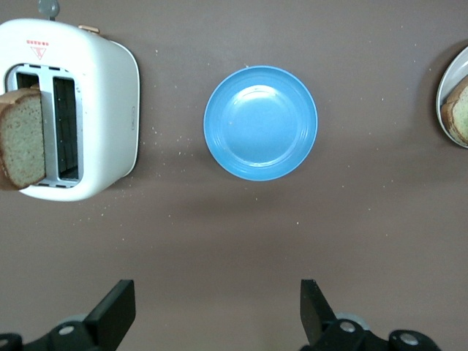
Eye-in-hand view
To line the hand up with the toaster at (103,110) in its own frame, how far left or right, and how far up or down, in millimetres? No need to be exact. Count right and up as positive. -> (-158, 132)
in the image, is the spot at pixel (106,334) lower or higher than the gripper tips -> lower
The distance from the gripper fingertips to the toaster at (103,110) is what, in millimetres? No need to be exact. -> 290
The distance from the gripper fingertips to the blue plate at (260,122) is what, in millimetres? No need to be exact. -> 386
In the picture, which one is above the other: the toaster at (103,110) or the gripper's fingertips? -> the toaster at (103,110)
